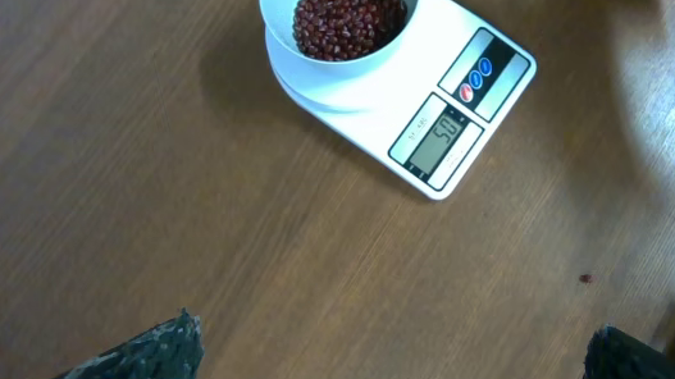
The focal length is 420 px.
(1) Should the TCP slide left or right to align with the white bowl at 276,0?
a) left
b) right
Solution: a) left
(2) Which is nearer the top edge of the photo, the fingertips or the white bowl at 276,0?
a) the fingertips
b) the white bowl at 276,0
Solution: b) the white bowl at 276,0
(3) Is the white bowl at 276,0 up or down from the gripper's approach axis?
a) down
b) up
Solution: b) up
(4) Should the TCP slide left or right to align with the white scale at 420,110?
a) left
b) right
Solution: b) right
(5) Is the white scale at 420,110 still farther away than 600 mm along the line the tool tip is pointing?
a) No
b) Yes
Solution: a) No
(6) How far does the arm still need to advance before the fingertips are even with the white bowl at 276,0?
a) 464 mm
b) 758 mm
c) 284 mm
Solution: c) 284 mm
